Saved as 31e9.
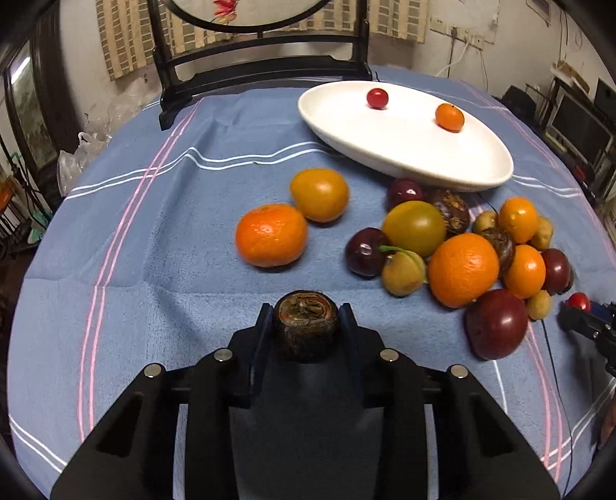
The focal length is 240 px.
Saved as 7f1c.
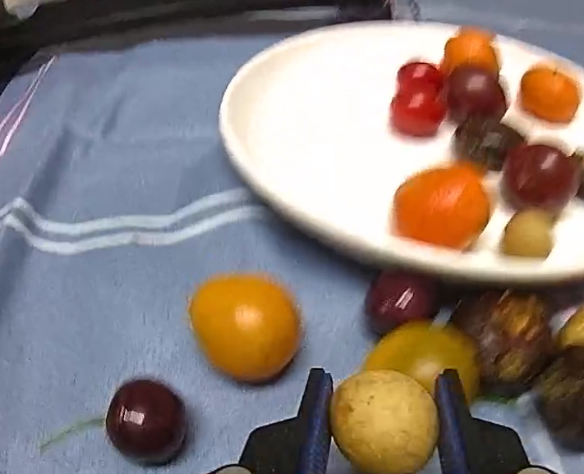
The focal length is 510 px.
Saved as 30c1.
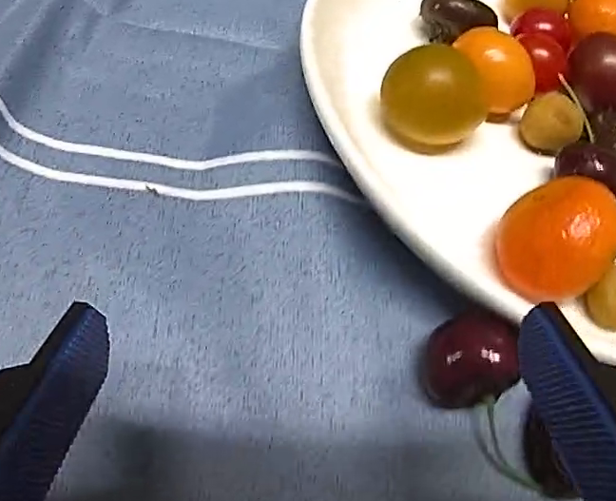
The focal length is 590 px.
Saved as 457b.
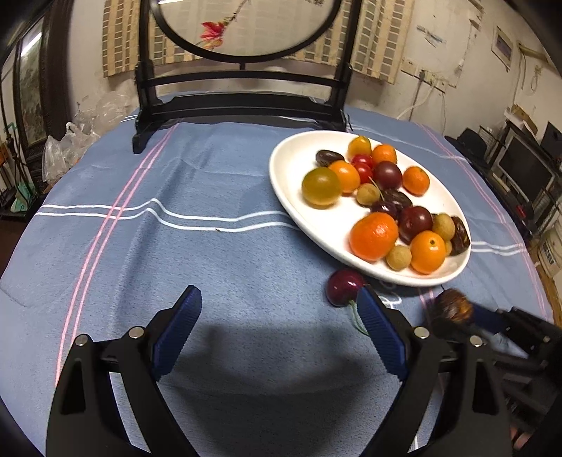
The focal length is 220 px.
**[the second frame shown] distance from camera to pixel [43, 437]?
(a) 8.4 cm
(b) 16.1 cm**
b

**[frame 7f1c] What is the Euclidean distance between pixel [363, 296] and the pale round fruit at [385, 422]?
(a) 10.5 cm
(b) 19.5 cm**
a

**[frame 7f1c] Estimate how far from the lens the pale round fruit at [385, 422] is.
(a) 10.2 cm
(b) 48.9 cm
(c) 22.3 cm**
a

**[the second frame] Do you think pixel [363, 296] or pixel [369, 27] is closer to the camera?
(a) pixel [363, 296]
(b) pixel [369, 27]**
a

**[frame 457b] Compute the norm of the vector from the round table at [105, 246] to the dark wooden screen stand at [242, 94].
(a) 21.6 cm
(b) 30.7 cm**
b

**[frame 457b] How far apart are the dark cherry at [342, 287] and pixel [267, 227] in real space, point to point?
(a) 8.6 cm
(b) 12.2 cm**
a

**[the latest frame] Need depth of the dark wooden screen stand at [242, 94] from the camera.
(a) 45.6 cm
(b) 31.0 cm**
b

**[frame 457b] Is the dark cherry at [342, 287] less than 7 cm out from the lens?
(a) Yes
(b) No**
b

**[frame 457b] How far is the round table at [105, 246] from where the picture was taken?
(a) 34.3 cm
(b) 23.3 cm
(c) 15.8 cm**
c

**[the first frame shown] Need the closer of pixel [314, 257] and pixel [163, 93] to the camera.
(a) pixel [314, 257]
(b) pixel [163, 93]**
a

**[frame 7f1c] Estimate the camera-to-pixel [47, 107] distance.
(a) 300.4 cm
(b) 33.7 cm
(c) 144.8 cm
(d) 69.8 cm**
b

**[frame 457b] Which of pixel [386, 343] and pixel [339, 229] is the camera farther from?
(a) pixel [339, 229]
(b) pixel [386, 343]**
a

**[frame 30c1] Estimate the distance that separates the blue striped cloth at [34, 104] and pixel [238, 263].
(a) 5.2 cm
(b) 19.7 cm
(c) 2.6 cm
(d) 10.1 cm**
d

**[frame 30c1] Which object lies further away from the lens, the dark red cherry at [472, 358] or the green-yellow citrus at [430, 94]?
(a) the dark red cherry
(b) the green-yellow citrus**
b

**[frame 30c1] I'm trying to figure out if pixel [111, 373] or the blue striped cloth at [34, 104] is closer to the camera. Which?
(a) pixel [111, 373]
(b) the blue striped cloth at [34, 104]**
a

